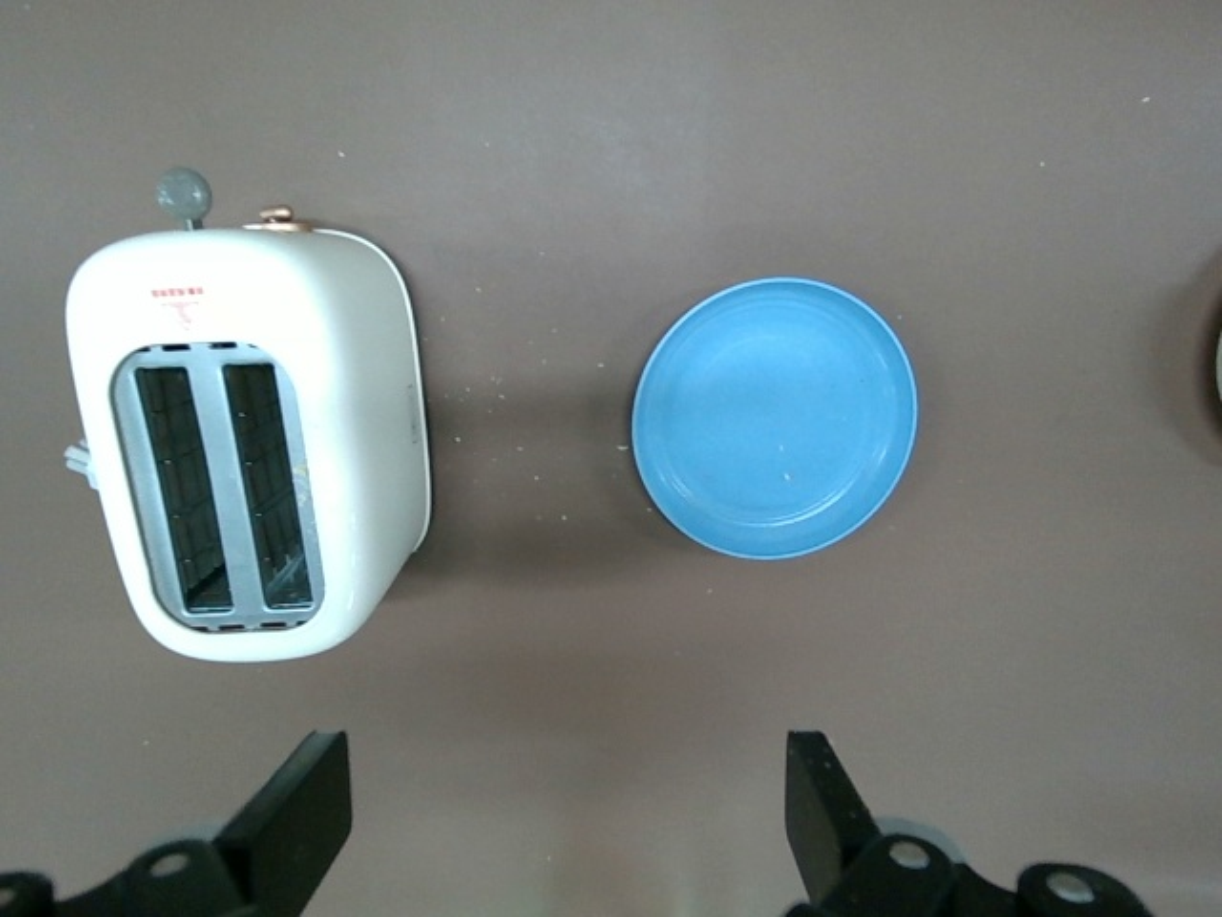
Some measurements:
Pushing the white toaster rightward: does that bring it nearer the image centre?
Yes
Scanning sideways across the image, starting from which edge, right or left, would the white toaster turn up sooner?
Left
